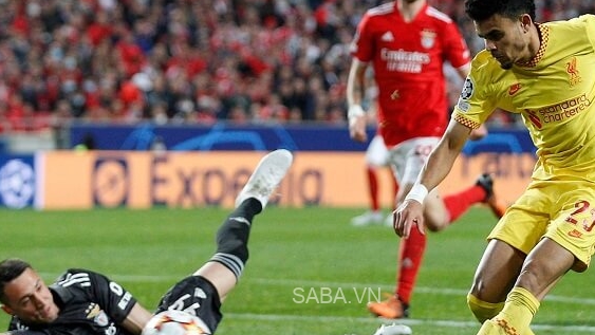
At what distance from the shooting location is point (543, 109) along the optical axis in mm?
12667

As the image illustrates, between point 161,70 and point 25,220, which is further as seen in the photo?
point 161,70

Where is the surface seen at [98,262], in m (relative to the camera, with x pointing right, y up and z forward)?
(-2.07, -0.99, 27.85)

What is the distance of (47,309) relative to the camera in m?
12.0

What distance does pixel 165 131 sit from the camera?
165 feet

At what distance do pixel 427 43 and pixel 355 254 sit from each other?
929 centimetres

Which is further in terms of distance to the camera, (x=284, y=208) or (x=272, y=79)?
(x=272, y=79)

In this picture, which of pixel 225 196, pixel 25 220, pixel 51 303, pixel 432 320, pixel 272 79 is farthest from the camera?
pixel 272 79

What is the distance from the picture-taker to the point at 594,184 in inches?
498

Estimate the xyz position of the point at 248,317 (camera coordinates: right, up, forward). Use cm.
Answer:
(-36, -113, 2004)

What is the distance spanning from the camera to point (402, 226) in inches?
469

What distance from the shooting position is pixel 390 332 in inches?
556

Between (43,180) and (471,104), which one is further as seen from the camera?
(43,180)

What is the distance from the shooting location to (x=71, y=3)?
5576cm

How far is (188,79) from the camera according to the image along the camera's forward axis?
178ft

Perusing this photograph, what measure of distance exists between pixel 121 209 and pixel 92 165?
1231mm

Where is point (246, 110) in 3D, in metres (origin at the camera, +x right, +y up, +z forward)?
(-1.03, 1.15, 54.03)

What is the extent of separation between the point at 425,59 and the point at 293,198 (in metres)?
27.4

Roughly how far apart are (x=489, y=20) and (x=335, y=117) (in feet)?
141

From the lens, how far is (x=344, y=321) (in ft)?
63.6

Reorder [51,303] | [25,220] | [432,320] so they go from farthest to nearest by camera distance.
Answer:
[25,220] → [432,320] → [51,303]

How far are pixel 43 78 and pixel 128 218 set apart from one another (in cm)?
1107

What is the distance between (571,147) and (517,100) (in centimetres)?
37
